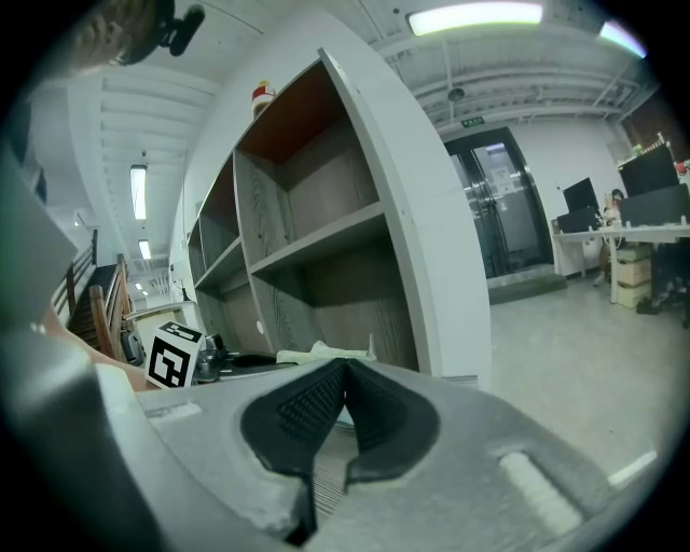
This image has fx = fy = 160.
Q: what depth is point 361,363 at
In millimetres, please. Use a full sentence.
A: The camera sees point 361,363 at a depth of 101 millimetres.
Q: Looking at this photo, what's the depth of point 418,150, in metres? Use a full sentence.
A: Point 418,150 has a depth from the camera of 0.212 metres.
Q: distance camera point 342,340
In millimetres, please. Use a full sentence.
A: The camera is separated from point 342,340 by 348 millimetres.
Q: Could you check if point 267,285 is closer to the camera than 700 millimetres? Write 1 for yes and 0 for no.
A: 1
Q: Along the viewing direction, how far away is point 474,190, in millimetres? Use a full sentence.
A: In camera coordinates, point 474,190 has a depth of 2109 millimetres.
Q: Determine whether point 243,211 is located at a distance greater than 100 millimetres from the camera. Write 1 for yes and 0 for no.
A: 1
